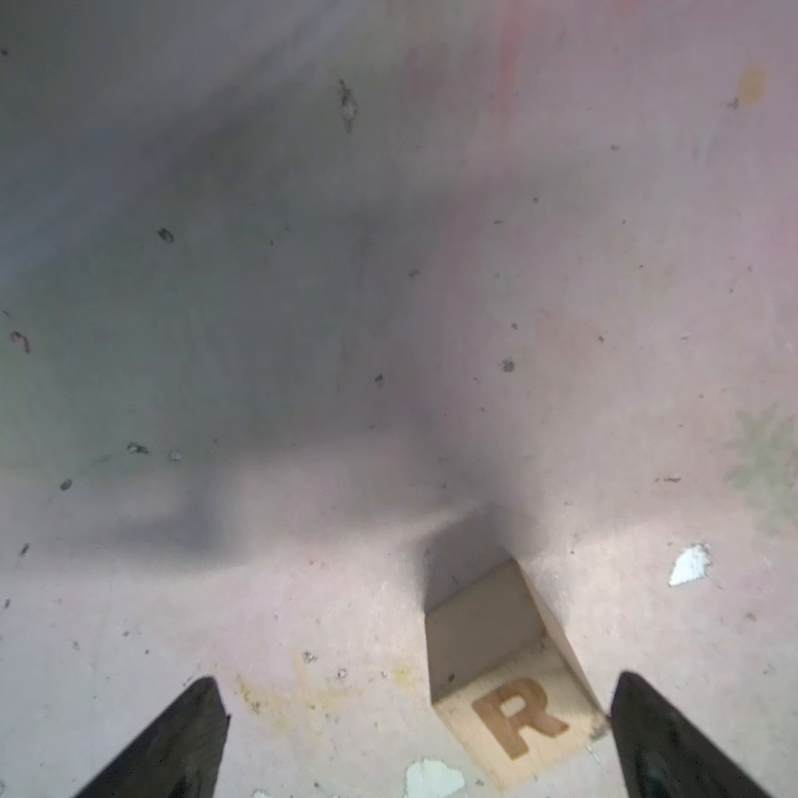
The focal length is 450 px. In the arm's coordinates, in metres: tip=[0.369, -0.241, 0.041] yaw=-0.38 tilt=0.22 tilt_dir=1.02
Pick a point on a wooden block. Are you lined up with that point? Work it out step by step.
Wooden block: at (512, 696)
Spot straight below the gripper: (412, 608)
Offset right in the image ≈ 0.019 m
Offset up in the image ≈ -0.002 m
Image right, in the arm's axes = (cos(yaw), sin(yaw)) = (cos(-0.38), sin(-0.38)) = (0.929, -0.371)
Image up, in the arm's axes = (-sin(yaw), cos(yaw)) = (0.371, 0.929)
Move = offset right × image right + offset up × image up = 0.019 × (0.929, -0.371) + (-0.002) × (0.371, 0.929) = (0.017, -0.009) m
Target = tip + move = (0.369, -0.241) + (0.017, -0.009) = (0.386, -0.250) m
Distance to move = √(0.017² + (-0.009)²) = 0.019 m
Lined up (within 0.02 m)? 0.019 < 0.02, so yes
